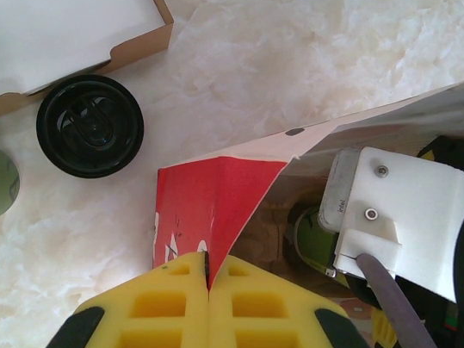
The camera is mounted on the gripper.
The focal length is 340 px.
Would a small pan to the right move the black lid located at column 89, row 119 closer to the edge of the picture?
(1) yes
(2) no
(1) yes
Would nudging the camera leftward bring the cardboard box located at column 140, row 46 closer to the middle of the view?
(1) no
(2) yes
(2) yes
